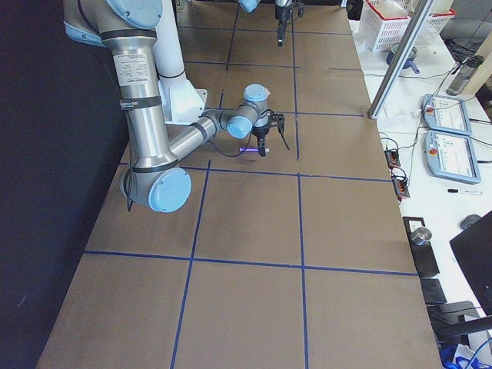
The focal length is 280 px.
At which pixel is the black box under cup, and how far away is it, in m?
(424, 257), 1.066 m
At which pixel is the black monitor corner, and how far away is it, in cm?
(473, 246), 90.3 cm
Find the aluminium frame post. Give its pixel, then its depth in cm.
(399, 24), 179.5 cm
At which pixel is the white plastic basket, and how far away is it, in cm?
(437, 16), 180.7 cm
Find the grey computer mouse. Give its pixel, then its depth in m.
(470, 220), 1.179 m
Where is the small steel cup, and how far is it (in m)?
(420, 235), 1.085 m
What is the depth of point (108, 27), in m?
0.570
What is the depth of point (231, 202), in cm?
115.6
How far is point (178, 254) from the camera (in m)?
1.031
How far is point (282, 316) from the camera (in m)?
0.914
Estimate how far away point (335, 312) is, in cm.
92.4
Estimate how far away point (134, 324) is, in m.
0.904
